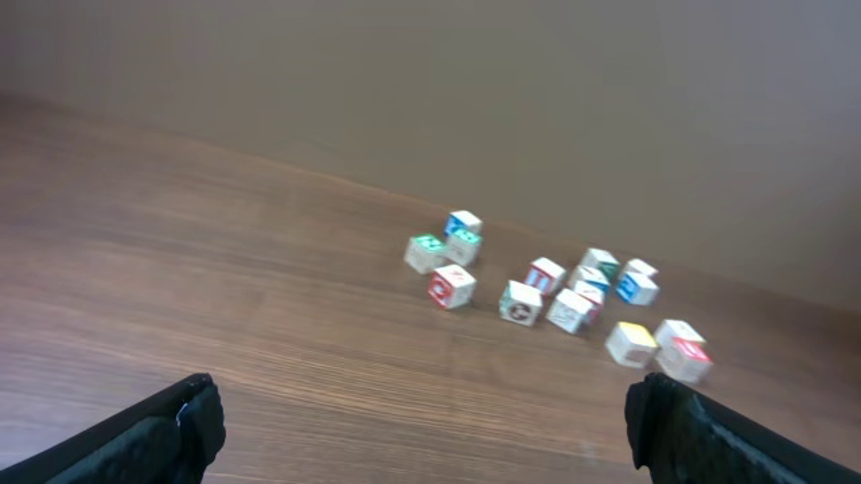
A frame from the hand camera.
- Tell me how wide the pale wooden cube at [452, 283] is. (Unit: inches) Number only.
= 2
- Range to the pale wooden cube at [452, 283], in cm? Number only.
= 41
